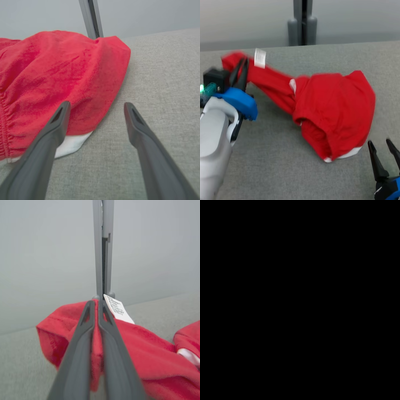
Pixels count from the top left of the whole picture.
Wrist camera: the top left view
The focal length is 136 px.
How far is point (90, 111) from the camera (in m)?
0.146
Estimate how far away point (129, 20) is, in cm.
56.4
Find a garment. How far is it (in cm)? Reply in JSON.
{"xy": [41, 77], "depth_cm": 14.2}
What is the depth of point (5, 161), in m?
0.125
